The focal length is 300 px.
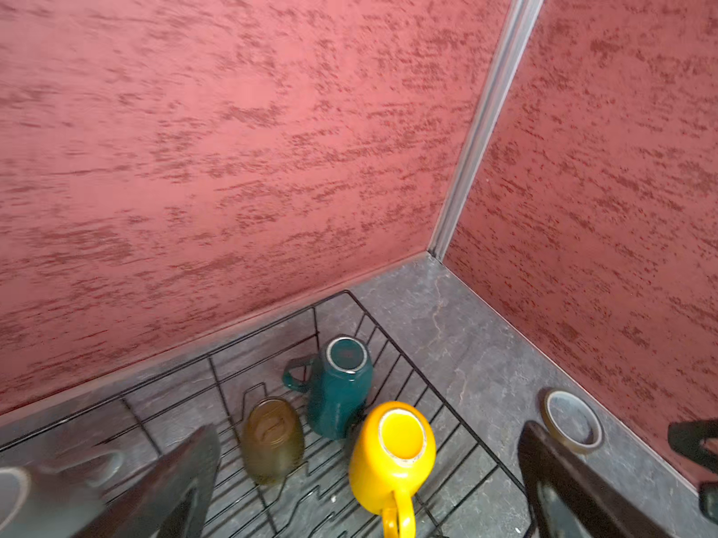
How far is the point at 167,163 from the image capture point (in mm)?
338

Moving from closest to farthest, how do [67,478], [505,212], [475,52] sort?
[67,478] < [475,52] < [505,212]

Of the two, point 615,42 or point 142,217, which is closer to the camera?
point 142,217

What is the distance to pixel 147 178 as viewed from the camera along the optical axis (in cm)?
33.7

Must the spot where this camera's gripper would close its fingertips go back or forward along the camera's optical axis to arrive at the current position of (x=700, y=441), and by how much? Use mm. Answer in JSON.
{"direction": "forward", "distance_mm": 95}

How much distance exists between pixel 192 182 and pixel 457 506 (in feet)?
1.618

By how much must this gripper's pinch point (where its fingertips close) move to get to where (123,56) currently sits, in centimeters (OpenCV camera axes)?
(-20.8, -22.4, 17.5)

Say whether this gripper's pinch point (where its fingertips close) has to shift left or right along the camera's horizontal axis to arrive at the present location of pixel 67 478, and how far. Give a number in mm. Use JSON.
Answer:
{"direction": "left", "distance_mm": 266}

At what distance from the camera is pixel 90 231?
13.26 inches

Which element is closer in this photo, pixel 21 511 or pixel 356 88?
pixel 21 511

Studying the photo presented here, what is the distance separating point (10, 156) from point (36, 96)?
5.6cm

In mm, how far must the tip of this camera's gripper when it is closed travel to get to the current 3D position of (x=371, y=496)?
278

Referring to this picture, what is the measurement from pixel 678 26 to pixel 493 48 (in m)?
0.240

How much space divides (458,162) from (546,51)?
0.222 meters

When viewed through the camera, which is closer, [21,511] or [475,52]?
[21,511]

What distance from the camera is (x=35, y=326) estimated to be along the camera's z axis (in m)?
0.364

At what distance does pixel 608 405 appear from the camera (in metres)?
0.564

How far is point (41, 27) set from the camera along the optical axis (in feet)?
0.776

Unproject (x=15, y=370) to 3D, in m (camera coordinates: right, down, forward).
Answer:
(-0.420, 0.116, 0.383)

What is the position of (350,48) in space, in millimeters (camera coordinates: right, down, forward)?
(-10, -258, 377)

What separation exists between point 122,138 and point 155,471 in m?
0.336

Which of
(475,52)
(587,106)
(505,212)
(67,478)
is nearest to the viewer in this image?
(67,478)

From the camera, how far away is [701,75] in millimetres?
369

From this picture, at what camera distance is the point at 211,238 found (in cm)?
42.2

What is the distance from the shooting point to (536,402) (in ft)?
1.651

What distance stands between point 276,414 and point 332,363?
77 millimetres

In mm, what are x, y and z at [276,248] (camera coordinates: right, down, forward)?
(-134, -31, 500)
